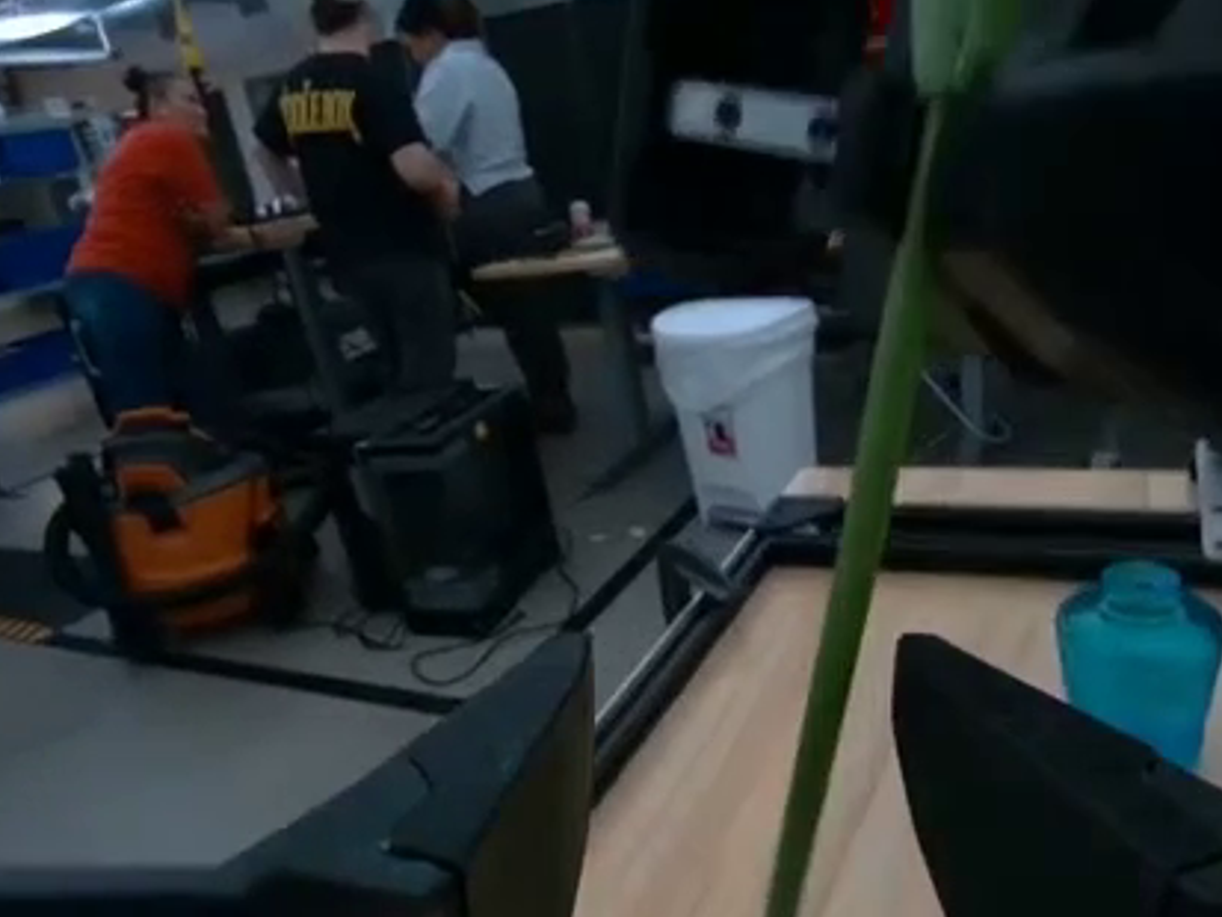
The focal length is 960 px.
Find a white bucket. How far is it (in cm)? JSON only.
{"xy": [732, 406], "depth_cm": 248.5}
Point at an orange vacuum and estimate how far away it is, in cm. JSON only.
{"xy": [179, 525], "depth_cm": 244.4}
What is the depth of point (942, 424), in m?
3.031
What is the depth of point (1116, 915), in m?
0.065
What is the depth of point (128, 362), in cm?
300.2
